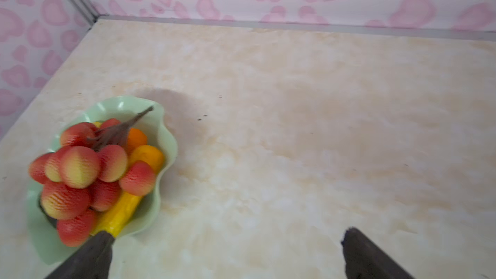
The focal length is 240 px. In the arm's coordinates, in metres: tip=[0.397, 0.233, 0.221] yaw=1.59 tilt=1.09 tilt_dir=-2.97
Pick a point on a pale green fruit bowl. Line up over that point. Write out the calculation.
Pale green fruit bowl: pixel (121, 107)
Where the gripper would land: (277, 265)
Error right in the image ≈ -0.217 m
Error up in the image ≈ 0.208 m
Image right, in the arm's axes = (cos(yaw), sin(yaw)) = (cos(1.59), sin(1.59)) = (-0.019, 1.000)
Image up, in the arm's axes = (-sin(yaw), cos(yaw)) = (-1.000, -0.019)
Move = error right · image right + error up · image up = -0.217 · (-0.019, 1.000) + 0.208 · (-1.000, -0.019) = (-0.204, -0.221) m
Target = tip + move = (0.397, 0.233) + (-0.204, -0.221) = (0.193, 0.012) m
Distance to move = √((-0.204)² + (-0.221)²) = 0.301 m
Lined up already (within 0.02 m)? 0.301 ≥ 0.02, so no
